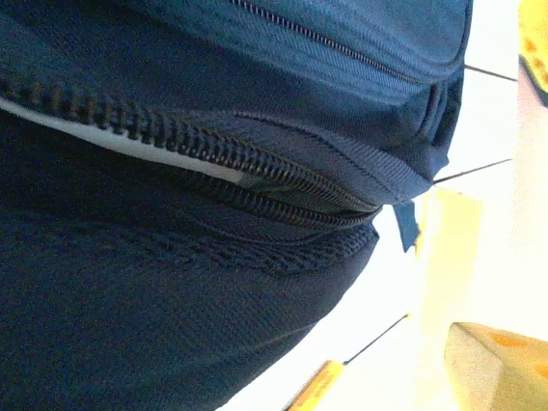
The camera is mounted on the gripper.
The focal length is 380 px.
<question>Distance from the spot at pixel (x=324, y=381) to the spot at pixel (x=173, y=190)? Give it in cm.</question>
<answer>17.1</answer>
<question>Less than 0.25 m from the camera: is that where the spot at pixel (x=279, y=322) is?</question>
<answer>Yes.</answer>
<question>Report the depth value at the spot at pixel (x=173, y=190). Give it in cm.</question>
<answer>10.6</answer>
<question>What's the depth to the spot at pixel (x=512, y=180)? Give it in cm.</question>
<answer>50.6</answer>
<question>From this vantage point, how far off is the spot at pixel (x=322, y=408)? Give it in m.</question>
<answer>0.228</answer>
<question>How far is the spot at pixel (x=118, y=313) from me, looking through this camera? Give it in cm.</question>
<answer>7.7</answer>
